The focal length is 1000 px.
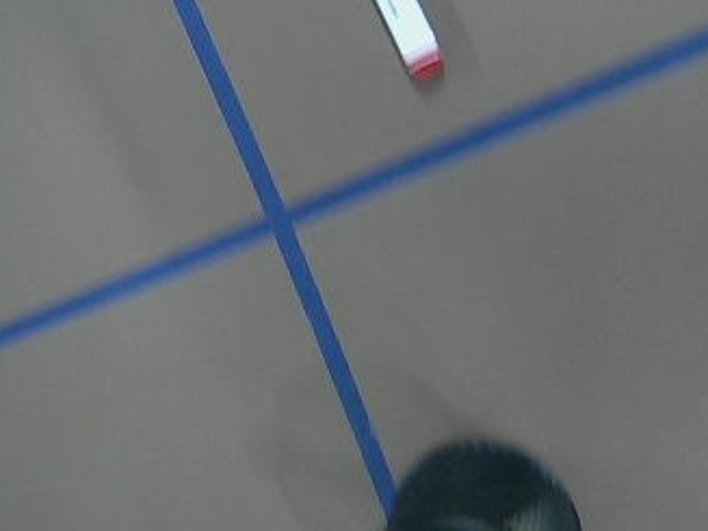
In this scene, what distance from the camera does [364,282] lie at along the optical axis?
45.8 cm

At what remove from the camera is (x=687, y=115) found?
41.6 centimetres

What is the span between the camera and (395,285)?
455mm

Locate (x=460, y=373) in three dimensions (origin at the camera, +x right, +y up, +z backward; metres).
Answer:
(0.046, -0.048, -0.457)

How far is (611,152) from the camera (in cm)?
42.5

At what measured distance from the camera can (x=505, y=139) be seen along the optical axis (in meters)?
0.432

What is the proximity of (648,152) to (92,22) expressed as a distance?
25.6 centimetres

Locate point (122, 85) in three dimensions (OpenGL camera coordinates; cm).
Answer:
(-11.0, 8.6, -46.4)

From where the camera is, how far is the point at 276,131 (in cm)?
45.3

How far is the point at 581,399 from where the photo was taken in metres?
0.448

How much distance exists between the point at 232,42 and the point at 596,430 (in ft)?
0.764

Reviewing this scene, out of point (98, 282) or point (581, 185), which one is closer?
point (581, 185)

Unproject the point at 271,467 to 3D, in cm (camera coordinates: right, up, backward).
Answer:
(-4.0, -9.6, -48.5)

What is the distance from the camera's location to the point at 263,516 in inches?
19.34

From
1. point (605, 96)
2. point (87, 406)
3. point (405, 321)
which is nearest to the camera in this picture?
point (605, 96)

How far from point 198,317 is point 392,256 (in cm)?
10.0

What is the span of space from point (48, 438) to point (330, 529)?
0.152 meters

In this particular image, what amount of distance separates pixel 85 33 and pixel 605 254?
25.7 cm

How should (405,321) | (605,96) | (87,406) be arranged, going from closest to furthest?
1. (605,96)
2. (405,321)
3. (87,406)

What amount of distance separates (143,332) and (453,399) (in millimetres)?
151

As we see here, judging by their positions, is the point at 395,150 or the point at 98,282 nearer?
the point at 395,150

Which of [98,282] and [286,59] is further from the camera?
[98,282]

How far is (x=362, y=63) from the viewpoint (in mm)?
439
